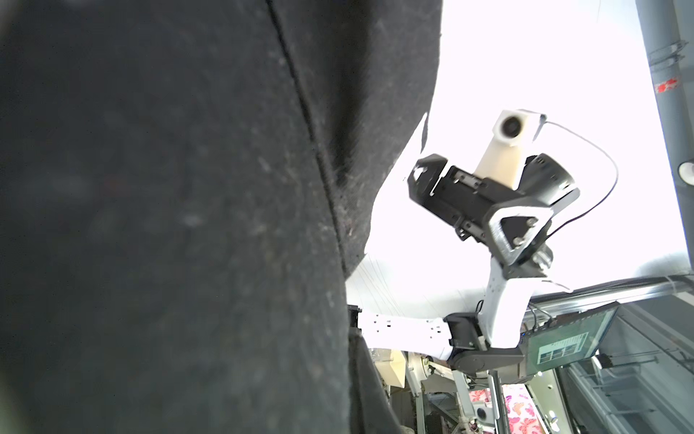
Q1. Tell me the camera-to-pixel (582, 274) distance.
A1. 69.4 centimeters.

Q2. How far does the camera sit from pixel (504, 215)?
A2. 26.2 centimeters.

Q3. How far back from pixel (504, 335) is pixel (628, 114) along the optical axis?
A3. 9.2 centimeters.

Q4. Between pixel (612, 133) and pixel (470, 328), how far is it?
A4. 54.4 centimeters.

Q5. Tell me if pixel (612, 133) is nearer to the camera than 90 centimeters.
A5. Yes.

